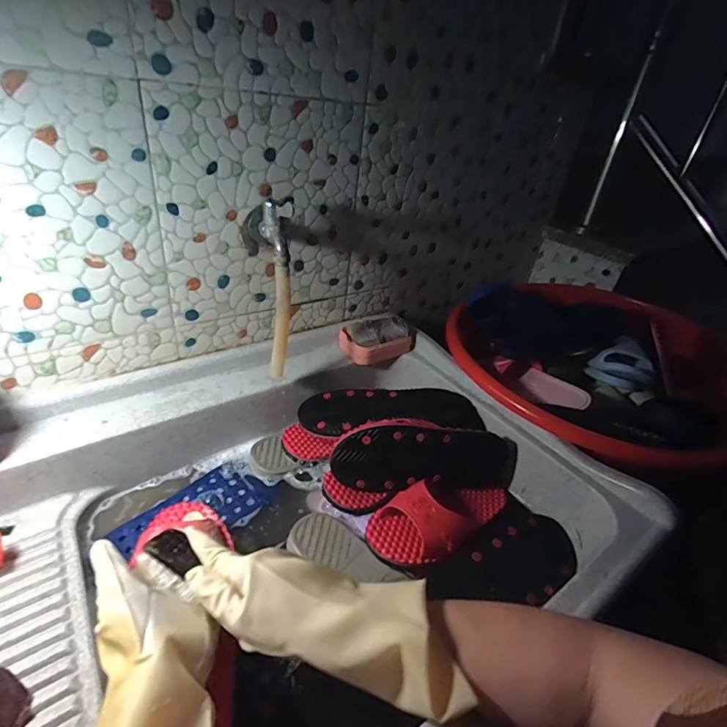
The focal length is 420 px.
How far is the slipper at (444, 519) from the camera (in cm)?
56.2
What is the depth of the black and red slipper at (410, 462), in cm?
60.0
